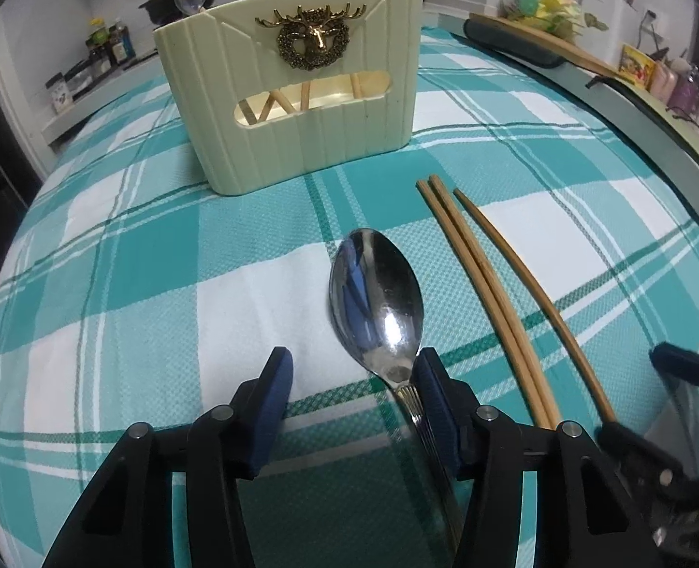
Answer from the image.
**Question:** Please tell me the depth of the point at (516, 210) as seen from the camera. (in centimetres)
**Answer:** 17.0 cm

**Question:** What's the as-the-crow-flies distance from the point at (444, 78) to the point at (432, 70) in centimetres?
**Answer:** 3.4 cm

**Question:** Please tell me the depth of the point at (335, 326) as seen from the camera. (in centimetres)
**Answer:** 13.3 cm

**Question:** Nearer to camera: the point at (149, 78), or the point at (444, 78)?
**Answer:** the point at (444, 78)

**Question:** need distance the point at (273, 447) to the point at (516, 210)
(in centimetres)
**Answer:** 19.2 cm

